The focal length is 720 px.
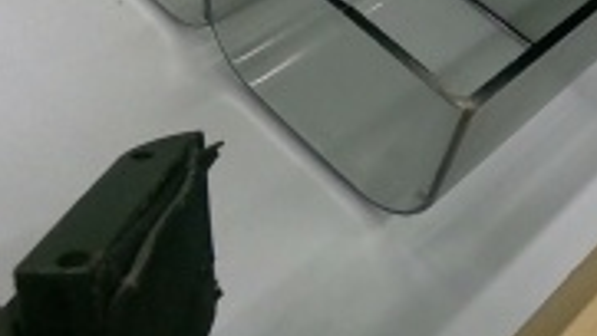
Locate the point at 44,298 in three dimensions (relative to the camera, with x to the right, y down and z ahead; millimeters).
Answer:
(-21, 11, 65)

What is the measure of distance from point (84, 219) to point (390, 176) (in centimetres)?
6.6

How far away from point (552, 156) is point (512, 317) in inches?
1.54

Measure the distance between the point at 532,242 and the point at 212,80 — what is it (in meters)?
0.075

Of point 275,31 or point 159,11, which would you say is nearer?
point 275,31

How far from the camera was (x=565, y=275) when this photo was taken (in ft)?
0.444

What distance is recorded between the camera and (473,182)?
145 mm

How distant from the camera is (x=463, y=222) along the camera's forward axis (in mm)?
140

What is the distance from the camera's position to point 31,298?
0.213 feet

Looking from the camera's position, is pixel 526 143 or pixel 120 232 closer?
pixel 120 232

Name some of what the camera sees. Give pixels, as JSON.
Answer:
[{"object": "clear divided organizer box", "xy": [407, 41]}]

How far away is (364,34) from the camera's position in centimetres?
10.7

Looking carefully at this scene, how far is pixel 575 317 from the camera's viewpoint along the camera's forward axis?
0.151 metres

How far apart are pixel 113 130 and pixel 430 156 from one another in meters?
0.068

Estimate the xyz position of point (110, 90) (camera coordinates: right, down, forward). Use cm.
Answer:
(-3.8, -1.6, 15.3)

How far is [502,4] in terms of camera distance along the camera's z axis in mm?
166

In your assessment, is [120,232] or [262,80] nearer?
[120,232]

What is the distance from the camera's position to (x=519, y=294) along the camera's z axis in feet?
0.435
